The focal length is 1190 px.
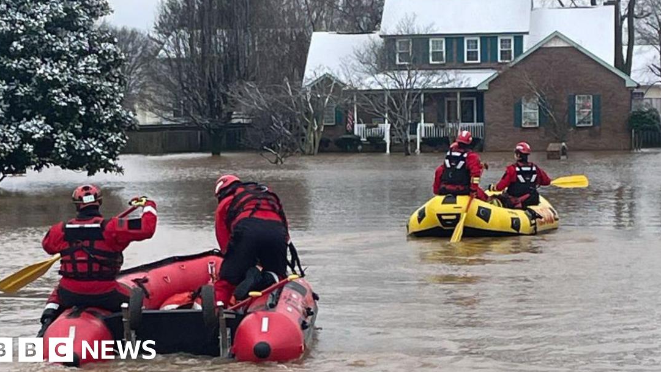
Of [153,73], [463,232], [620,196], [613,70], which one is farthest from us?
[153,73]

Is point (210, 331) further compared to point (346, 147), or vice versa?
point (346, 147)

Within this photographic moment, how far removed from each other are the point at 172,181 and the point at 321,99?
1964cm

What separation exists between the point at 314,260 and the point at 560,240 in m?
4.21

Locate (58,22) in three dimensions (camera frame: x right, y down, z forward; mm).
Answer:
(-7209, -4322, 31621)

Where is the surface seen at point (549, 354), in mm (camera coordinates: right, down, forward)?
(1851, 1426, 10050)

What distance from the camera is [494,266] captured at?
15.5 m

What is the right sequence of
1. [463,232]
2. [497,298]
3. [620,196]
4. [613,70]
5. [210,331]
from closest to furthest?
[210,331]
[497,298]
[463,232]
[620,196]
[613,70]

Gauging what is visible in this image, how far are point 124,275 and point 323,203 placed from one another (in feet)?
49.3

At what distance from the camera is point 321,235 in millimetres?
19748

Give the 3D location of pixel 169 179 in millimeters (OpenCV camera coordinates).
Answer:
(-4995, -199, 36913)

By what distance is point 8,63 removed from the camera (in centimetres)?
3022

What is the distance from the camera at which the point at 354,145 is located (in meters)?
56.2

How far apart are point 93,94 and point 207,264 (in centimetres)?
2063

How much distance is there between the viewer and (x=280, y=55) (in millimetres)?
62179

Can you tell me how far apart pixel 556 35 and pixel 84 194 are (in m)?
44.7

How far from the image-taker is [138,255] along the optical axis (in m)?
17.6

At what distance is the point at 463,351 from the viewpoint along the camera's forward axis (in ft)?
33.5

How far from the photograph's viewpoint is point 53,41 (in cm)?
3095

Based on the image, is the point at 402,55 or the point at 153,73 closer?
the point at 402,55

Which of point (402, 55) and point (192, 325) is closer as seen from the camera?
point (192, 325)

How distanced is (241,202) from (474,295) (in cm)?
345

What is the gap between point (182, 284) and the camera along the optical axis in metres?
11.5
